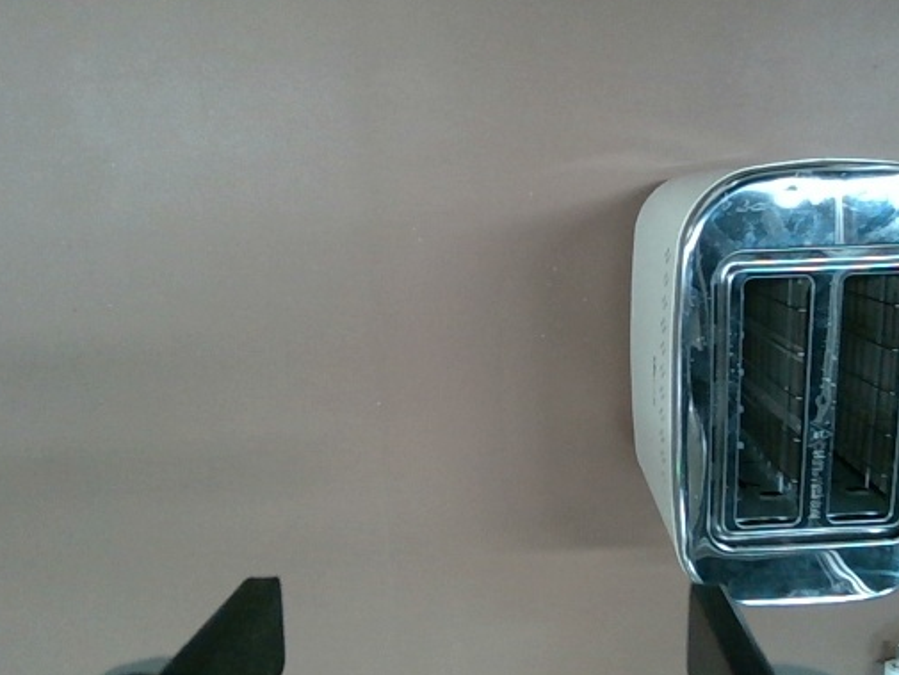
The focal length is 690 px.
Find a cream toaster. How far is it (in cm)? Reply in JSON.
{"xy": [818, 378], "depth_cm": 37.1}
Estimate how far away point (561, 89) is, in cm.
50.0
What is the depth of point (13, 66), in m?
0.489
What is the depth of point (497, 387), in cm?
54.8
